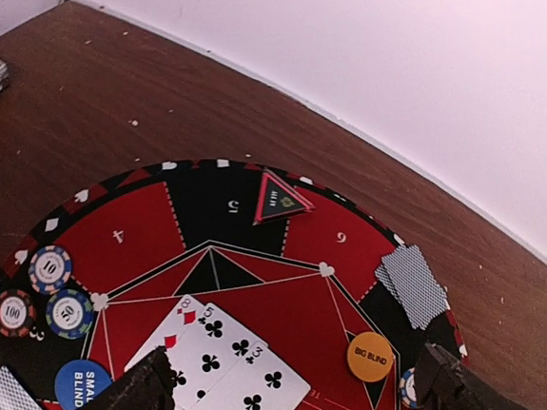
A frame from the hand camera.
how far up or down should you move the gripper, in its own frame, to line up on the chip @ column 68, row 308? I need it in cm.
Down by 7.5 cm

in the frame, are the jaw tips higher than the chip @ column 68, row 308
No

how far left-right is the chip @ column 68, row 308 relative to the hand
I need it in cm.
Left by 17.8 cm

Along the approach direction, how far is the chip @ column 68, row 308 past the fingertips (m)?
0.087 m

